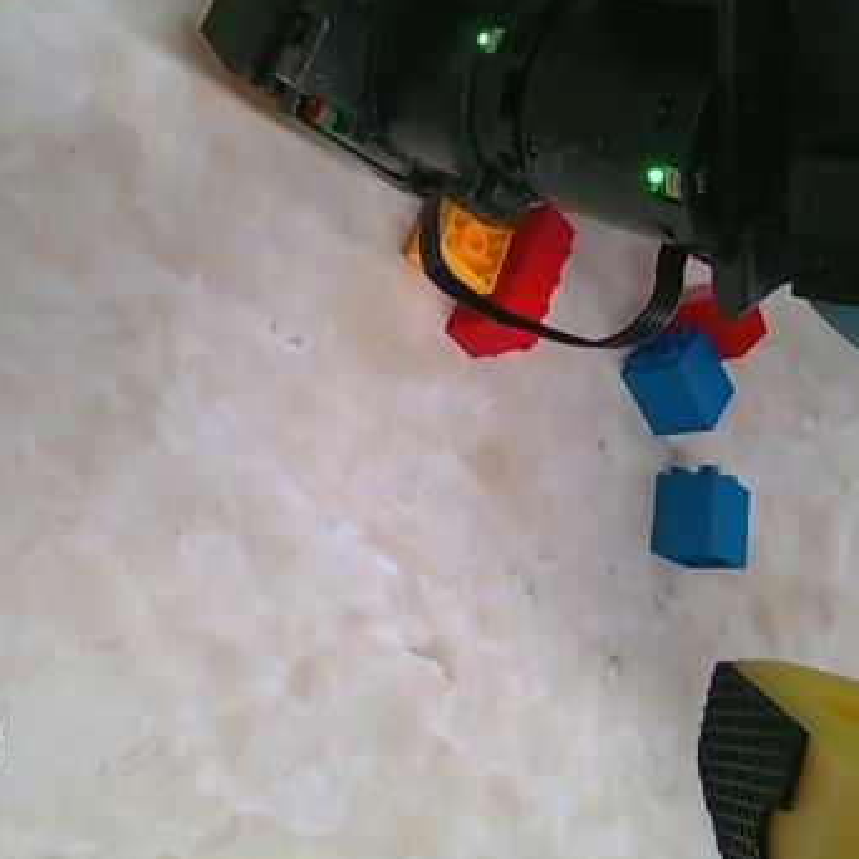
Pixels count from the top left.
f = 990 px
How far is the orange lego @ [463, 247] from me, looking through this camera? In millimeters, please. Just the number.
386
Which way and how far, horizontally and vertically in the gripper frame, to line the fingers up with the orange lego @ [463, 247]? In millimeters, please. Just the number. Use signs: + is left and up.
(-45, -64)
